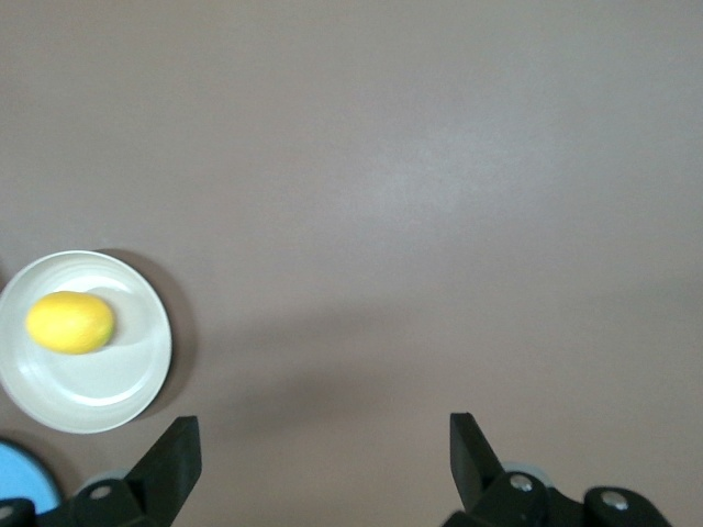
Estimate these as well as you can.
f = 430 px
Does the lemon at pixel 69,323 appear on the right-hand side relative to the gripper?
no
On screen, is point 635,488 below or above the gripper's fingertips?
below
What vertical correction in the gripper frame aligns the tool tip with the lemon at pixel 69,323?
1.1 in down
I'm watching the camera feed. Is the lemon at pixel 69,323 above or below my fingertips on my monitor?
above
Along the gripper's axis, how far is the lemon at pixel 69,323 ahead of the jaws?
10.0 in
